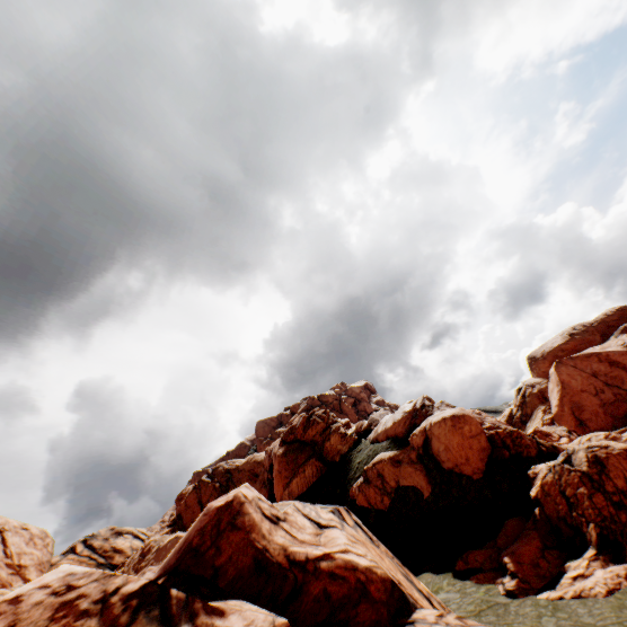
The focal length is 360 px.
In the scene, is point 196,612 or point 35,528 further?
point 35,528

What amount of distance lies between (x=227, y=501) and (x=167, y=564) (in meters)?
2.20

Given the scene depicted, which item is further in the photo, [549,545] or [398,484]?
[398,484]

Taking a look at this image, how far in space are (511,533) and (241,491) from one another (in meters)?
19.3

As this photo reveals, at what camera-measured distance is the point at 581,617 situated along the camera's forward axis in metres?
14.3

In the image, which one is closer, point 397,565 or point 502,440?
point 397,565

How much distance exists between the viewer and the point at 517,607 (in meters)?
16.5

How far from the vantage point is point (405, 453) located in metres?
32.3

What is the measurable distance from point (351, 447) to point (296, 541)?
3334 centimetres

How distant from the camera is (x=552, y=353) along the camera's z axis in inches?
2488

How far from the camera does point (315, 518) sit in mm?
14494

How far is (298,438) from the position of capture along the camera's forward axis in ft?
160

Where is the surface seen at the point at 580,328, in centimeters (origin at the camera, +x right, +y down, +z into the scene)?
(4885, 293, 6406)

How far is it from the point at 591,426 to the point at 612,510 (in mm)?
32928

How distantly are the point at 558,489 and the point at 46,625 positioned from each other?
2455 centimetres

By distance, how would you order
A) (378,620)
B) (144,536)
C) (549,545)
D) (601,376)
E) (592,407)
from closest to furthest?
1. (378,620)
2. (549,545)
3. (592,407)
4. (601,376)
5. (144,536)

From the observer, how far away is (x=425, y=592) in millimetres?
15508

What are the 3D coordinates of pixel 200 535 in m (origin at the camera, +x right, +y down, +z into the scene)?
(-3.30, 6.53, 10.76)

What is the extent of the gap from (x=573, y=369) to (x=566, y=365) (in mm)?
923

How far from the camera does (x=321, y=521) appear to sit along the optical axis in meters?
14.4

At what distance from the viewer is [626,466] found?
19283 mm

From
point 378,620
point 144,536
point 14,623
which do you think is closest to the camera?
point 14,623

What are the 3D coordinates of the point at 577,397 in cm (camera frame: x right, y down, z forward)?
(3611, 1155, 4780)
